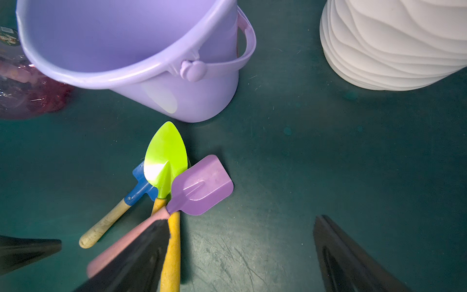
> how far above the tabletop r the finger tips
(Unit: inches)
6.5 inches
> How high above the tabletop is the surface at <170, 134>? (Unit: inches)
1.3 inches
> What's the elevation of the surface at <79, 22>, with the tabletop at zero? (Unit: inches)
5.6 inches
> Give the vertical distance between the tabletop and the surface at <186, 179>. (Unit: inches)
0.6 inches
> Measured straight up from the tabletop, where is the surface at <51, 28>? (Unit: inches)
6.4 inches
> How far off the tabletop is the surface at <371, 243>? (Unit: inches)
0.0 inches
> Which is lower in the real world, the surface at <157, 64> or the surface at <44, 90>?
The surface at <44, 90>
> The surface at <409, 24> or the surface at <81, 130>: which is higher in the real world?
The surface at <409, 24>
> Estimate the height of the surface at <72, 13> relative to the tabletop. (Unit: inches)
5.8 inches
